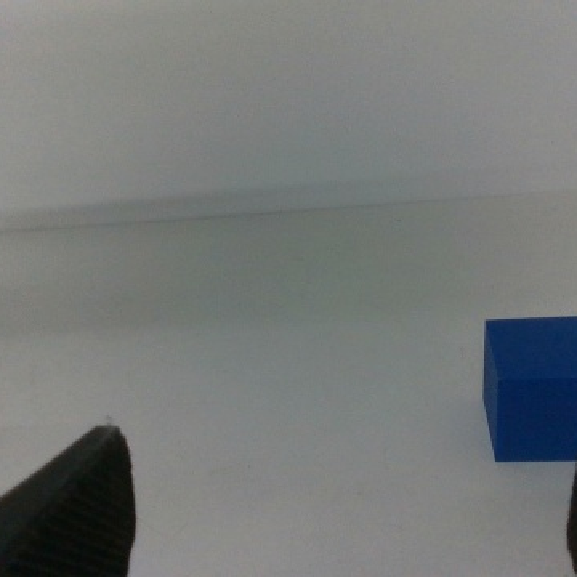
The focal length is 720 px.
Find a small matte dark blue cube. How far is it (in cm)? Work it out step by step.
Position in the image: (547, 367)
Edges: (546, 317), (551, 458)
Span in pixels = √((551 − 546)² + (458 − 317)²) = 141 px
Actual span ≈ 6.8 cm
Distance = focal length × actual span ÷ span in pixels = 720 × 6.8 ÷ 141 = 34.7 cm
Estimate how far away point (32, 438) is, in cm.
39.7
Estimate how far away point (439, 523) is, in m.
0.32
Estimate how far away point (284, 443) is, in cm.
37.7
